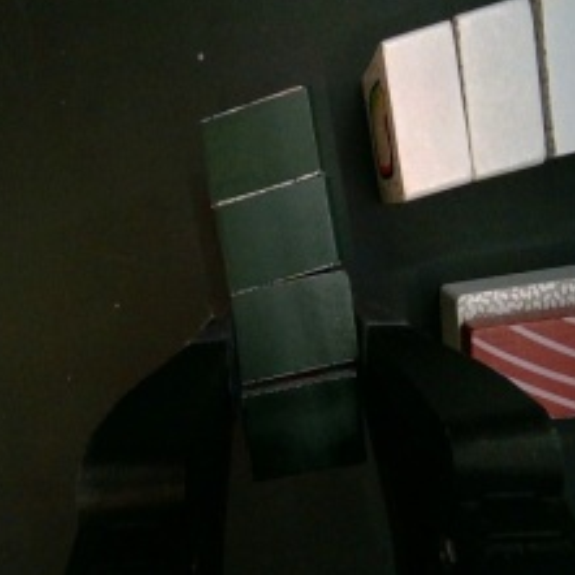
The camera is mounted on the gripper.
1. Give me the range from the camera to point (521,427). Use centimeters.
Roughly 7.4 cm from the viewpoint.
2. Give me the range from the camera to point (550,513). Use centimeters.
Roughly 7.2 cm from the viewpoint.
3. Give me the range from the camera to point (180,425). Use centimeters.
Roughly 7.8 cm from the viewpoint.
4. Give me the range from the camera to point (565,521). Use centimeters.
Roughly 7.1 cm from the viewpoint.
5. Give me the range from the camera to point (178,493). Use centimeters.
Roughly 7.0 cm from the viewpoint.
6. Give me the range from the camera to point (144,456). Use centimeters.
Roughly 7.1 cm from the viewpoint.
